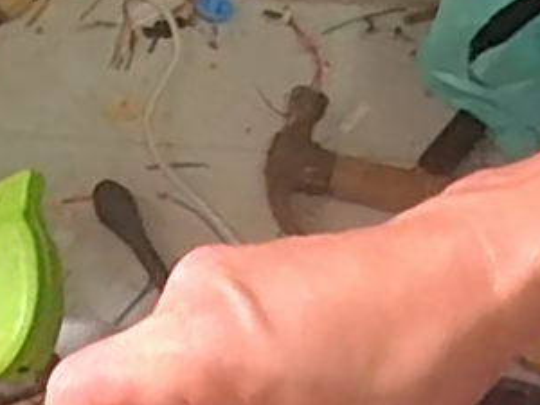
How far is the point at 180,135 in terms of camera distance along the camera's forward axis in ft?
2.80

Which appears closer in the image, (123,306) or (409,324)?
(409,324)

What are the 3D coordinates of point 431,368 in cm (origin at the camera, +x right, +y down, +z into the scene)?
(4.2, 4.3, 28.2)

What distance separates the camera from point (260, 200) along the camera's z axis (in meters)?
0.84

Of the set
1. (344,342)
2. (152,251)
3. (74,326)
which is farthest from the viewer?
(152,251)

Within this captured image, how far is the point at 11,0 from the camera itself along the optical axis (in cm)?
89.0

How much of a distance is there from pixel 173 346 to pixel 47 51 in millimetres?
645

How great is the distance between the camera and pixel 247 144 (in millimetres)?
855

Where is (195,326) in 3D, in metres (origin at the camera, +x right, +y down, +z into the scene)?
(-0.020, 0.032, 0.281)

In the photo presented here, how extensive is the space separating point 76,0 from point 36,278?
1.556 ft

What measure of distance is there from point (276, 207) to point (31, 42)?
0.26m

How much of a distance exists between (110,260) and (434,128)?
273mm

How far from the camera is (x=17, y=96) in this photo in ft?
2.84

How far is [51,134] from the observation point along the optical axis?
2.791 ft

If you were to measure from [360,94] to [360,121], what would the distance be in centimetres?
2.4

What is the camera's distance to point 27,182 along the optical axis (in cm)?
52.4

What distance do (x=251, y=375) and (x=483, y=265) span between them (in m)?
0.07

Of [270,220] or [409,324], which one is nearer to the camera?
[409,324]

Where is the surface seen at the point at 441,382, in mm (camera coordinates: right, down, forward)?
(45, 47, 284)

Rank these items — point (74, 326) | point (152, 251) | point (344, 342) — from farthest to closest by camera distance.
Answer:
point (152, 251) → point (74, 326) → point (344, 342)

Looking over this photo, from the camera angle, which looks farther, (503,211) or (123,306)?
(123,306)

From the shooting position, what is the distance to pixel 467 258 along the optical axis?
0.963 ft

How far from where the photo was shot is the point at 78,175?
0.83 m
